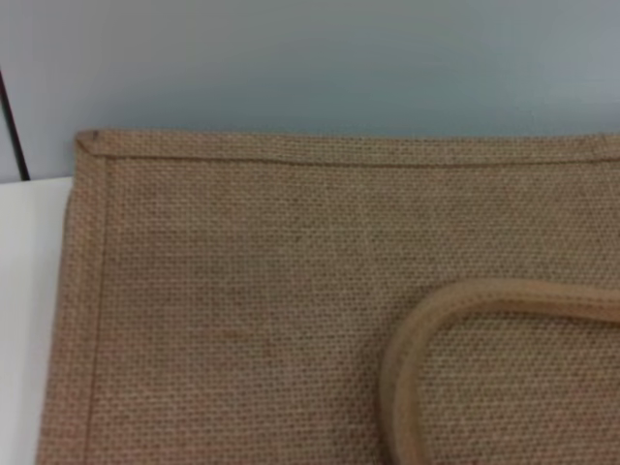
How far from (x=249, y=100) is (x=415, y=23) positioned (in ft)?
0.236

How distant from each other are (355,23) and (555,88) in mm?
108

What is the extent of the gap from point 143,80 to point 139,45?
16mm

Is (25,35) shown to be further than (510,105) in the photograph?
No

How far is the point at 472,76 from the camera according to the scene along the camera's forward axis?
258 millimetres

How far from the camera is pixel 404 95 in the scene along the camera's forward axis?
0.258 m

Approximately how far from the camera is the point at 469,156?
255 millimetres

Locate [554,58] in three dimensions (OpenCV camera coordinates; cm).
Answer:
(10.9, -7.7, 26.0)

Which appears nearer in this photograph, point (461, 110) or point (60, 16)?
point (60, 16)

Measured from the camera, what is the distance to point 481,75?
258mm

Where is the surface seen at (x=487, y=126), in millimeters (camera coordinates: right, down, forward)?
(88, -52, 282)

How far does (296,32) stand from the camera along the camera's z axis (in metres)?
0.223

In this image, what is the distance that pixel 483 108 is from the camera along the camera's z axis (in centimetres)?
27.3

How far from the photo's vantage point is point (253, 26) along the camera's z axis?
218 millimetres

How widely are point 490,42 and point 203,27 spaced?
11.8cm

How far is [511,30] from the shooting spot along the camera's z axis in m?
0.244

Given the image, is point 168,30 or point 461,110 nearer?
point 168,30

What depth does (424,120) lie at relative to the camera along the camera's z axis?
271 mm

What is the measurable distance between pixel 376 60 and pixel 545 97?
90 mm

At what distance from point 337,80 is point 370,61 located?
0.015m

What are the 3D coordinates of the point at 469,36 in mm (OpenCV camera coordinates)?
(67, -81, 242)
